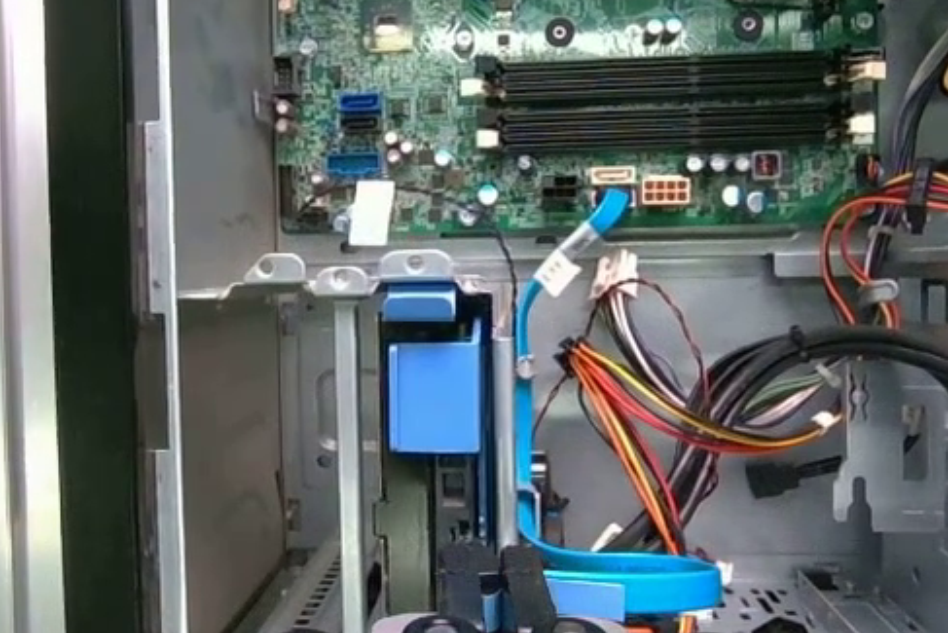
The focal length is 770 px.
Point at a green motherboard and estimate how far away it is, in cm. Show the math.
Location: (514, 39)
Endpoints: (275, 21), (876, 21)
Apparent size = 876 - 275 = 601 px
True size ≈ 24.1 cm
Distance = focal length × true size / apparent size = 770 × 24.1 / 601 = 30.9 cm
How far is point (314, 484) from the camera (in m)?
0.342
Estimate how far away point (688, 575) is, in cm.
16.6
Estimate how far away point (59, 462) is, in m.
0.174
